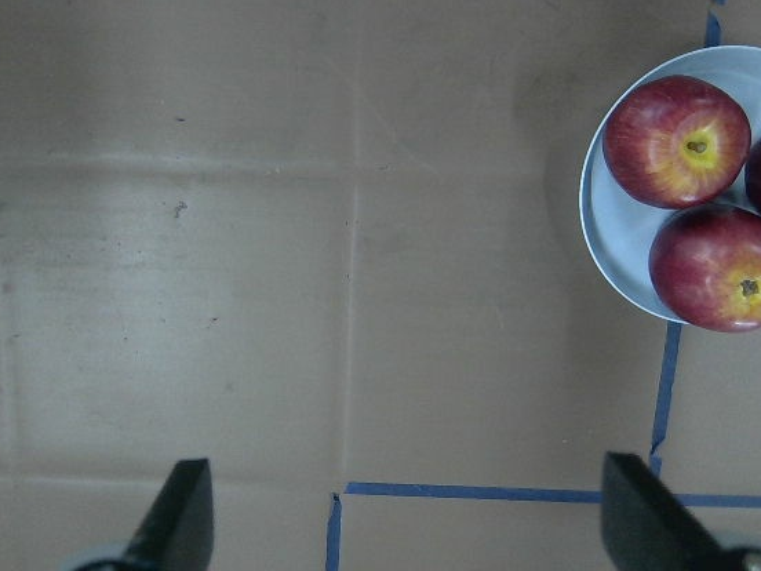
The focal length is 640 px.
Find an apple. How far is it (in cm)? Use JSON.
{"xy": [676, 144], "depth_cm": 36.2}
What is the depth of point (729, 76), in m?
0.415
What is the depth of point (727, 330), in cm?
39.4
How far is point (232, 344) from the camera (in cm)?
45.9
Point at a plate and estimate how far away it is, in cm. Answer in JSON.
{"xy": [756, 75], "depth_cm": 41.4}
